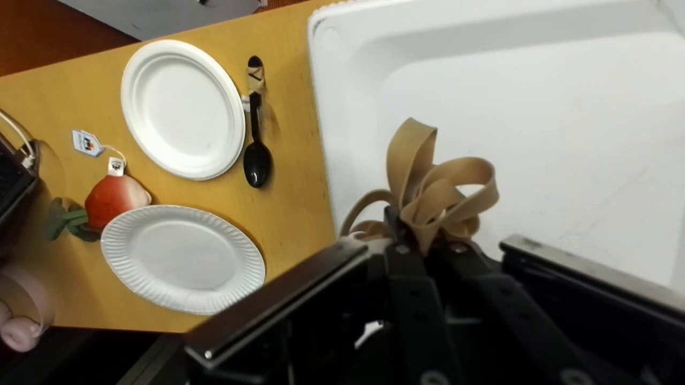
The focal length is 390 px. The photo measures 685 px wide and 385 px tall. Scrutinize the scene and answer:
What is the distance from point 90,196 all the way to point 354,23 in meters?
0.461

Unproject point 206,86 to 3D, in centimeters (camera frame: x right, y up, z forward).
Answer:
(-16.4, 12.9, 47.8)

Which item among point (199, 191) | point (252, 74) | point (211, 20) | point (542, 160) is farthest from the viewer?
point (211, 20)

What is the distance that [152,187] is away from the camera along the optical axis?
1.851ft

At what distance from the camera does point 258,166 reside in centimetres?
48.7

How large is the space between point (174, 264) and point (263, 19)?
37.2 cm

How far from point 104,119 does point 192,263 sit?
0.237 m

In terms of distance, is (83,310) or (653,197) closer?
(653,197)

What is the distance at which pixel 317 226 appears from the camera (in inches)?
20.41

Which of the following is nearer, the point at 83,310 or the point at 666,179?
the point at 666,179

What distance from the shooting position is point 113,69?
1.672ft

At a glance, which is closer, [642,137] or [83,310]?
[642,137]

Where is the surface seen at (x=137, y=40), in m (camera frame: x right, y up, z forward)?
(-0.375, 0.280, 0.722)

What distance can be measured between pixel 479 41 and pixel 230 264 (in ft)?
1.496

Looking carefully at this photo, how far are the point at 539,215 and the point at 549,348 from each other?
21.6cm

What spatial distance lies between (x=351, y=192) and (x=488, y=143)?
102 millimetres

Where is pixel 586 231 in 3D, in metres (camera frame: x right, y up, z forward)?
(0.166, -0.026, 0.266)

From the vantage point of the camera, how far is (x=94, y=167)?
22.88 inches

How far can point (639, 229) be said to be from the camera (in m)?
0.256

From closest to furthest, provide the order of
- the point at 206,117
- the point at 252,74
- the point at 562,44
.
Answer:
the point at 562,44 < the point at 252,74 < the point at 206,117

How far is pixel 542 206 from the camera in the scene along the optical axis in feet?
0.878

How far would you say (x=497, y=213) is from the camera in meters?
0.277

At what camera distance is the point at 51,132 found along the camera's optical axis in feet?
1.901
